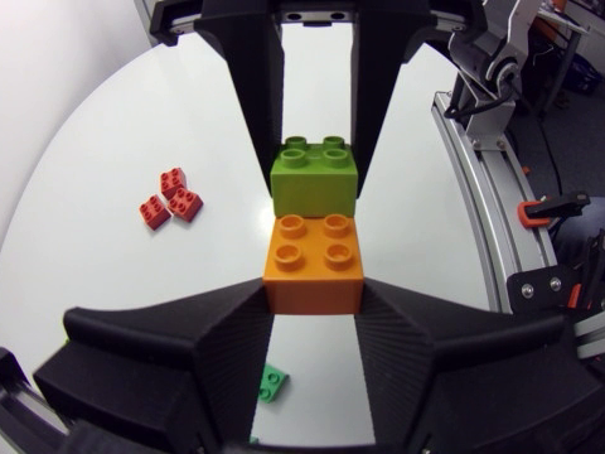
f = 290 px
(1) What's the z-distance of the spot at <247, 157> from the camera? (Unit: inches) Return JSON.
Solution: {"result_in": 14.6}
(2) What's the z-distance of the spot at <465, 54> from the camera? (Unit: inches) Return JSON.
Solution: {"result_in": 8.9}
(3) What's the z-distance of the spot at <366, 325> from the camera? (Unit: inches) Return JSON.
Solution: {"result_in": 3.1}
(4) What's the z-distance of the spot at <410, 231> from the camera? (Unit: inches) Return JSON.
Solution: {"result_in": 11.4}
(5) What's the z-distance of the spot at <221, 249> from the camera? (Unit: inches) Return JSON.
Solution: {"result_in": 12.1}
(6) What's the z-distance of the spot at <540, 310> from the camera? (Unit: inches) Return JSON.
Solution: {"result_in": 7.2}
